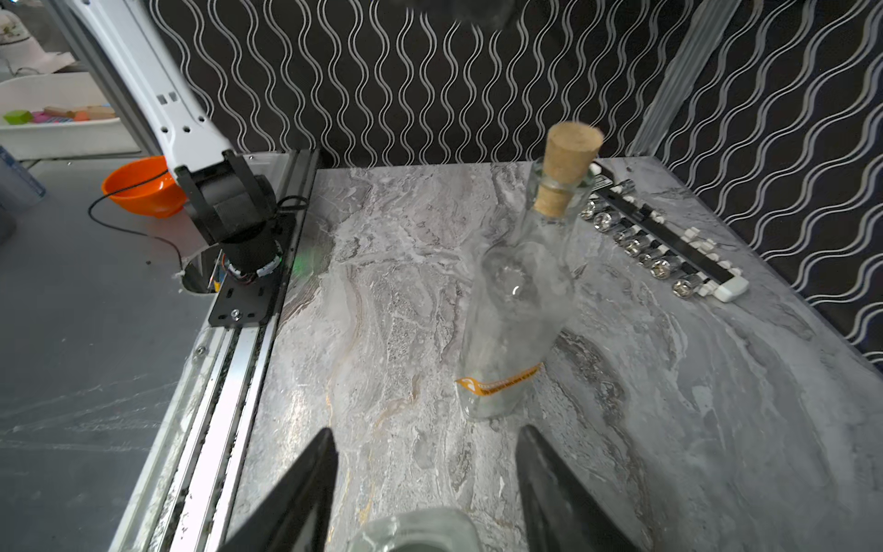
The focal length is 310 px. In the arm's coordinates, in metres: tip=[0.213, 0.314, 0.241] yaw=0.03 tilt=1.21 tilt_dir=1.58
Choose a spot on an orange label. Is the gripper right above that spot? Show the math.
Orange label: at (499, 385)
Going straight down, the gripper lands at: (413, 530)
Offset right in the picture: about 0.064 m
Offset up in the picture: about 0.079 m
Picture right, in the arm's axes = (cos(yaw), sin(yaw)) = (cos(0.03), sin(0.03)) = (1.000, 0.030)
Picture up, in the arm's axes = (-sin(yaw), cos(yaw)) = (-0.030, 1.000)
Move = offset right * picture right + offset up * picture up = 0.064 * (1.000, 0.030) + 0.079 * (-0.030, 1.000) = (0.062, 0.081) m
New position = tip + move = (0.213, 0.314) + (0.062, 0.081) = (0.275, 0.395) m
Distance to move = sqrt(0.062^2 + 0.081^2) = 0.102 m
Lined up (within 0.02 m)? 0.102 >= 0.02, so no
